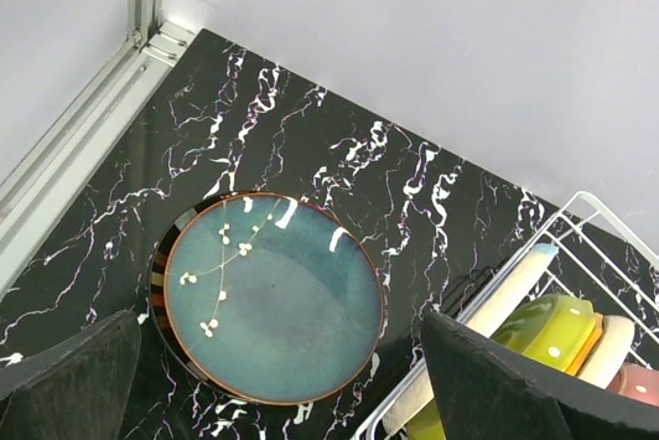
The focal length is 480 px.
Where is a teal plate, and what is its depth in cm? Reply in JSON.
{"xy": [273, 296], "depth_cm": 47.7}
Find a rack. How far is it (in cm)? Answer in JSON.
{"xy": [644, 290], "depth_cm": 66.3}
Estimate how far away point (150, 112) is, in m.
0.55
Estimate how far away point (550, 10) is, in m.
0.48
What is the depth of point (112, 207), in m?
0.49
